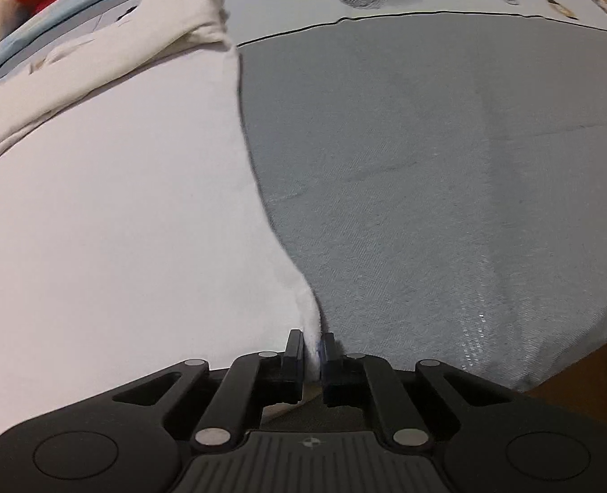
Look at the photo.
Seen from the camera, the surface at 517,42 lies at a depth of 10.9 in.
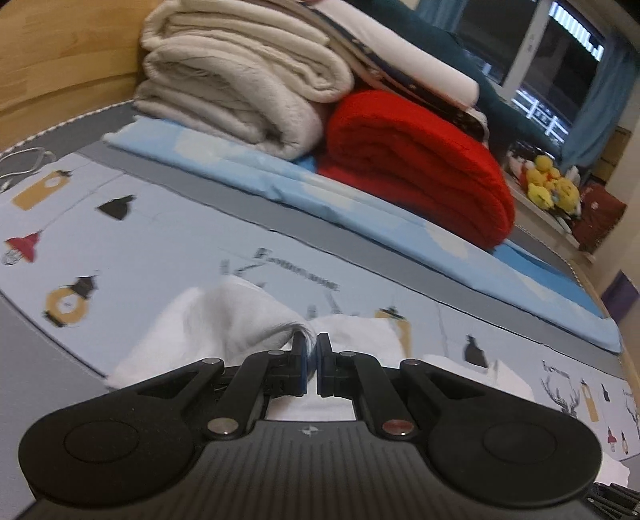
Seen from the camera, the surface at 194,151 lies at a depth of 22.1 in.
